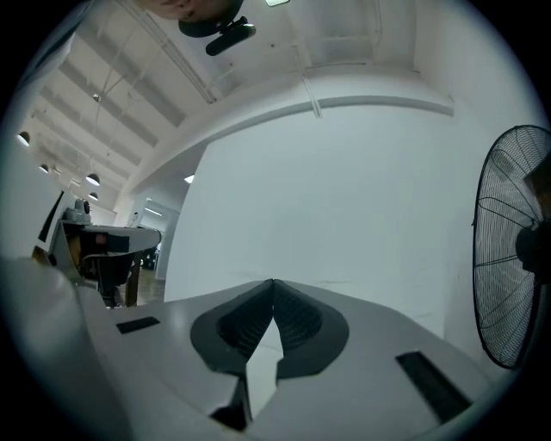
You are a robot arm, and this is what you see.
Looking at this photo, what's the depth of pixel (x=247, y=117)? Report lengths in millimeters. It's roughly 978 mm from the lens.
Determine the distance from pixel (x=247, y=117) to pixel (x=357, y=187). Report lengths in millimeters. Close to 1083 mm.
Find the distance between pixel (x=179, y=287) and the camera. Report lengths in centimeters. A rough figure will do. 63 cm or so.
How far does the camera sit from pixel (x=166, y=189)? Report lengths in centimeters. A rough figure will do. Maybe 325 cm.
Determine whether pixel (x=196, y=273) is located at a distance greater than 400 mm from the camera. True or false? true
